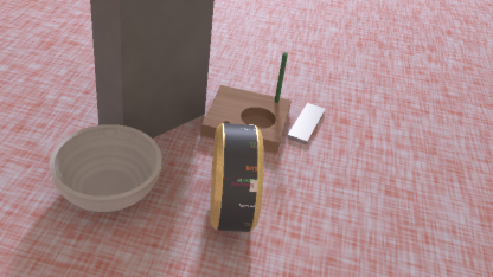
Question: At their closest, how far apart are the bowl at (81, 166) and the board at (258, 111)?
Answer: 7.0 cm

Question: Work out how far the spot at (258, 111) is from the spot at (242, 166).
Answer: 17.7 cm

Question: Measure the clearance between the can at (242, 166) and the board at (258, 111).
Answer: 5.0 cm

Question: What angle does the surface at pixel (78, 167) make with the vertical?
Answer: 43 degrees

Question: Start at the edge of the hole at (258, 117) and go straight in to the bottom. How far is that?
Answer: 1.1 cm

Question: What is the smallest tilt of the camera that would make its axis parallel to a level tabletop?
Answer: 39 degrees

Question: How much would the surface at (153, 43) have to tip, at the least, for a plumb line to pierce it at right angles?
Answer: 90 degrees

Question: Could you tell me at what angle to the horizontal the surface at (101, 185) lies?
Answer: 0 degrees

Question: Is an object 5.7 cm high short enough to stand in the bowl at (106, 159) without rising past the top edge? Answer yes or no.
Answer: No

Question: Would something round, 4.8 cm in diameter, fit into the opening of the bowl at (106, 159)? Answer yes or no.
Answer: Yes

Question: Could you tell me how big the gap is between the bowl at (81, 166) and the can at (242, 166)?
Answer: 4.3 cm

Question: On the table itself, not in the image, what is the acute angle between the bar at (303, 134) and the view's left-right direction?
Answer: 66 degrees

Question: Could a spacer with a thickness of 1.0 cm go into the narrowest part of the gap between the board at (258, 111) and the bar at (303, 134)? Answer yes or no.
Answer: No

